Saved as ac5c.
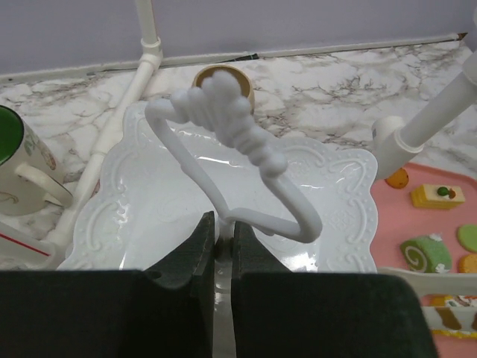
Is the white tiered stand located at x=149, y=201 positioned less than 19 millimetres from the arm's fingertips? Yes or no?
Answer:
No.
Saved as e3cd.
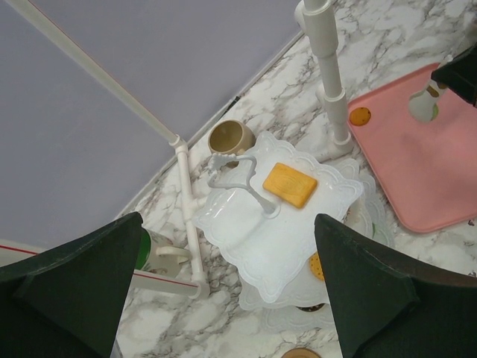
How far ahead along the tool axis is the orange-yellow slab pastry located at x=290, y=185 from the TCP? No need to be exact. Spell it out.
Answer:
One hundred twenty-two millimetres.
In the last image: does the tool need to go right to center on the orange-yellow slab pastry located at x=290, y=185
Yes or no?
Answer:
Yes.
